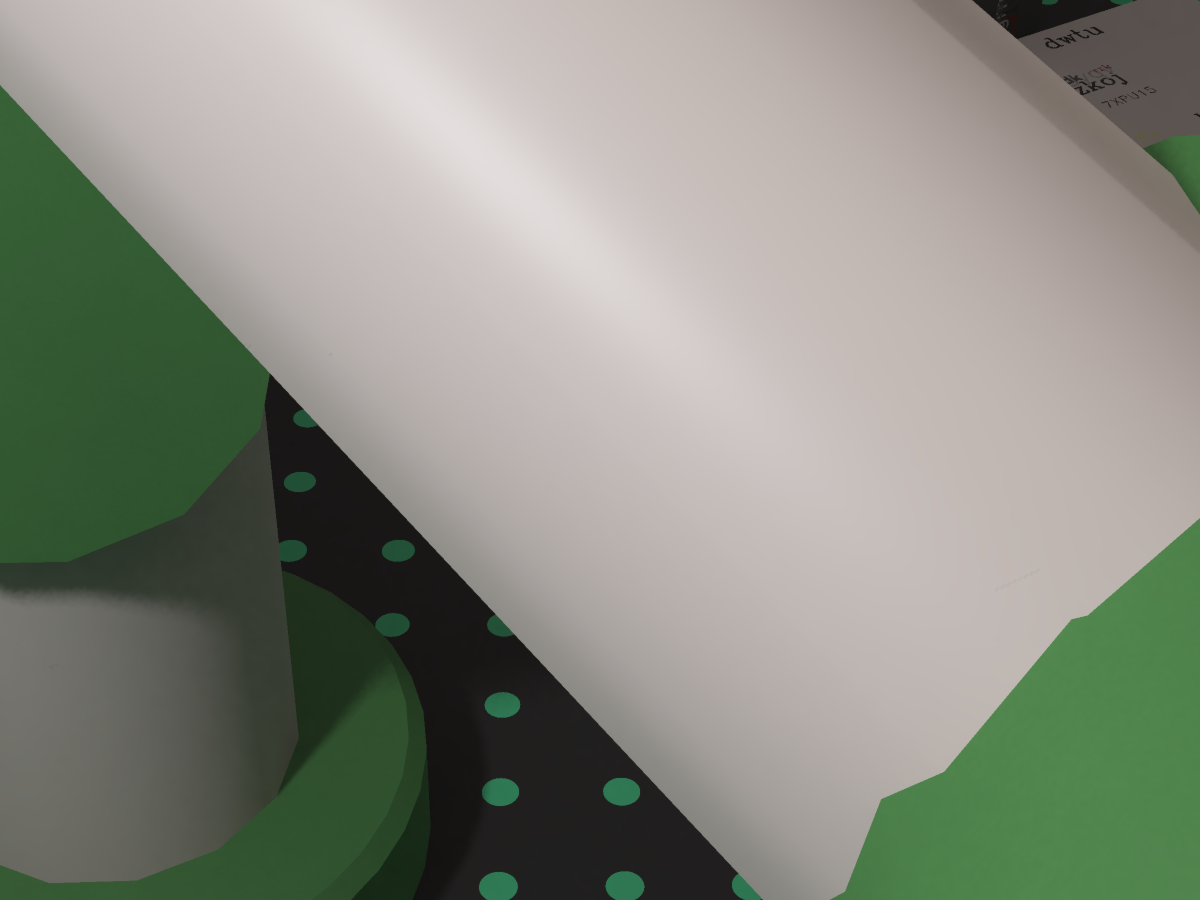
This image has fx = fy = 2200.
the point at column 439, row 228 depth (from camera) (m) ... 0.212
camera range to the point at column 276, row 178 (m) ... 0.222
the point at column 315, row 826 z-depth (m) ... 0.490
